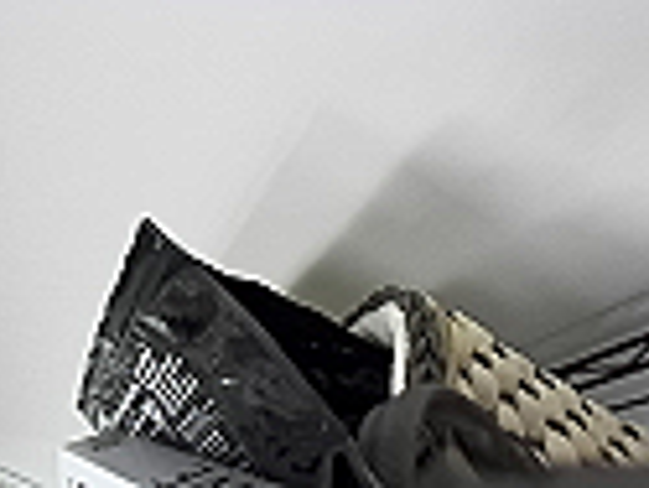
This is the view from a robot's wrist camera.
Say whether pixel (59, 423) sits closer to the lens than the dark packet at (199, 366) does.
No
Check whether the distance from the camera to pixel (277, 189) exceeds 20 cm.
Yes
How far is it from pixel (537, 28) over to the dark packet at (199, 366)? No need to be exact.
25 cm
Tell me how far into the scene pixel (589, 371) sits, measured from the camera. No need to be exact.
33 cm
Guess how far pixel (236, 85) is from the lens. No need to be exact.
30 cm
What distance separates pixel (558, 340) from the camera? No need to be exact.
37 cm
